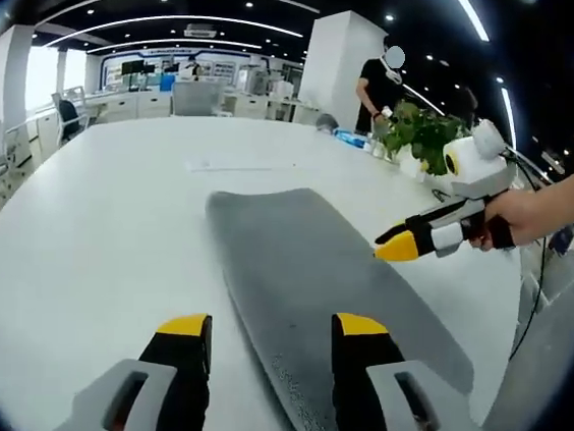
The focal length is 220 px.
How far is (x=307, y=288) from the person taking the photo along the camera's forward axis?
0.622ft

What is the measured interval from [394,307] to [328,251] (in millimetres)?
100

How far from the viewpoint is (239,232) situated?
0.242 meters

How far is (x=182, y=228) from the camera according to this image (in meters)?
0.237

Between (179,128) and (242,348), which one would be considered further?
(179,128)

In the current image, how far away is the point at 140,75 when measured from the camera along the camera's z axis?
11.809ft

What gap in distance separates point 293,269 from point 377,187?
387mm

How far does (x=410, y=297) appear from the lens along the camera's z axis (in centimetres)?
20.4

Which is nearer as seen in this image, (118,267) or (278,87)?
(118,267)

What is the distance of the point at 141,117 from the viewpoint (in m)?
1.846

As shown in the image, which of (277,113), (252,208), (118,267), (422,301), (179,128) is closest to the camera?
(118,267)

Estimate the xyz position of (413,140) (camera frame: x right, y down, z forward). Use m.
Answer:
(0.442, -0.263, 0.625)

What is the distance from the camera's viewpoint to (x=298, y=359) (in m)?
0.130

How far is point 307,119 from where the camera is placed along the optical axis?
3.189m

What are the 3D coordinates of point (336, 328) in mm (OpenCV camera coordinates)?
(24, 55, 93)

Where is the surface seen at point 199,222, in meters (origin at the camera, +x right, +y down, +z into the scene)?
(-0.108, 0.009, 0.254)

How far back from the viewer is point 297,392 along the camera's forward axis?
0.106 m

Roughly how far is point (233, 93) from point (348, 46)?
6.389ft

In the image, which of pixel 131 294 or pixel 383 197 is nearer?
pixel 131 294

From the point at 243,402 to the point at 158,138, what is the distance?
0.634 metres

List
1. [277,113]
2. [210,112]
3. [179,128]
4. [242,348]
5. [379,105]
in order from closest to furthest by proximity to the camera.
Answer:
[242,348] → [179,128] → [379,105] → [210,112] → [277,113]

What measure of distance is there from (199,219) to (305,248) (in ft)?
0.449

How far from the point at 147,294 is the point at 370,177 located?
57.2cm
